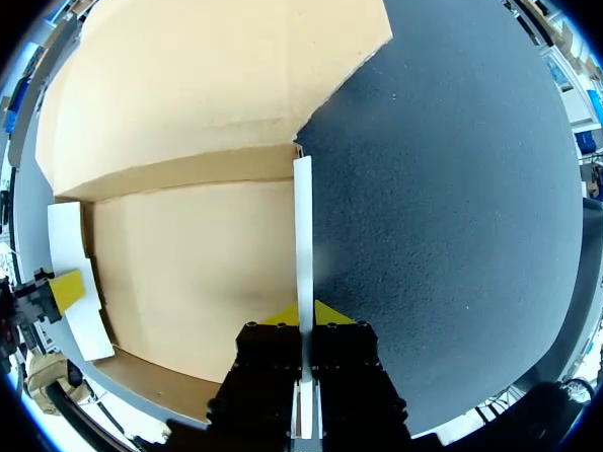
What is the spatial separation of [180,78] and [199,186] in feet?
0.25

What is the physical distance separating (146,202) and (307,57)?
0.416 ft

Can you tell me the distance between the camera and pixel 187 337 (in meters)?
0.11

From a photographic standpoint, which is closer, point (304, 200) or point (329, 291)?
point (304, 200)

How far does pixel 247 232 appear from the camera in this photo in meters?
0.10

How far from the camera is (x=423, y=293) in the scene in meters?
0.10

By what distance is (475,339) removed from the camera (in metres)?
0.10

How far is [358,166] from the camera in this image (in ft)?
0.34

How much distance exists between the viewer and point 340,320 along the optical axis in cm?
8.0

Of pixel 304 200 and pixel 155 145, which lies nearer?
pixel 304 200

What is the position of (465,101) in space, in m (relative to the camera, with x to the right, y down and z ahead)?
(0.112, -0.086, 0.095)

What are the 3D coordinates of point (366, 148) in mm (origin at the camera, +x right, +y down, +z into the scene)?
(33, -40, 101)

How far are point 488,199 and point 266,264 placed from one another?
14.5 cm

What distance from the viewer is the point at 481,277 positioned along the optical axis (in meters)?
0.10

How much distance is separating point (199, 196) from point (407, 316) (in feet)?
0.44

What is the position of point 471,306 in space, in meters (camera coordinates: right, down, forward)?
(0.116, 0.055, 0.104)

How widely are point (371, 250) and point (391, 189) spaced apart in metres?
0.03

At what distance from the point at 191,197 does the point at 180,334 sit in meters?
0.09

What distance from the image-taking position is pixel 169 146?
99mm

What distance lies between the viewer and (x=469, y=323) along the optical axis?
0.343 ft
